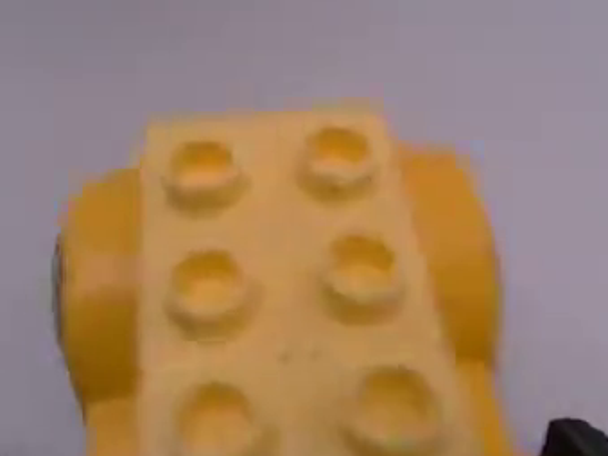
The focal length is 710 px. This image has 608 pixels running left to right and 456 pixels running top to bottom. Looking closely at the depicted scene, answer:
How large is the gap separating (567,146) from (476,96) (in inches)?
0.86

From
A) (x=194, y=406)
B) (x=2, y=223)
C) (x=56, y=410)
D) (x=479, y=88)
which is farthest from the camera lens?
(x=479, y=88)

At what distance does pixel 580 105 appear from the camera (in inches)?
6.01

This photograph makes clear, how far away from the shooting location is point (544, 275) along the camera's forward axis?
5.00 inches

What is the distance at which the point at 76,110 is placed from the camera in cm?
15.1

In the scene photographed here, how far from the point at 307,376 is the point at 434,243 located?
25mm

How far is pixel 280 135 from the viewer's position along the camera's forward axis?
8.9cm

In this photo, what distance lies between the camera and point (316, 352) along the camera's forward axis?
7.2 cm

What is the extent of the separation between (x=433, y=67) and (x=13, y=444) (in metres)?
0.12

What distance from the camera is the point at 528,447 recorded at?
10.9 cm

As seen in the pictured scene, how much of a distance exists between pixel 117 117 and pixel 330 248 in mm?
87

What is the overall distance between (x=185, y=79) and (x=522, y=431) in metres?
0.10

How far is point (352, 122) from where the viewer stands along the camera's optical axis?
90 mm

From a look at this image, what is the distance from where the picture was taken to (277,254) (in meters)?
0.08

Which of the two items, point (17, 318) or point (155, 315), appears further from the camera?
point (17, 318)

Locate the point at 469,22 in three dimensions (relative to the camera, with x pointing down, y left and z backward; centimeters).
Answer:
(-4.9, -3.9, -17.0)

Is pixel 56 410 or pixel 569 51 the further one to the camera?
pixel 569 51

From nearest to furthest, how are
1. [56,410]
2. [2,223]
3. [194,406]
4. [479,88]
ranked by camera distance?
[194,406], [56,410], [2,223], [479,88]

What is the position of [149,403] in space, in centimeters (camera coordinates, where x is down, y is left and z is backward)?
(1.7, 1.5, -7.0)

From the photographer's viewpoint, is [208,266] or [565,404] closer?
[208,266]

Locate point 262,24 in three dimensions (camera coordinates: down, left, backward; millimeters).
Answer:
(-49, 10, -169)

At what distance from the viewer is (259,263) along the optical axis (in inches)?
3.07
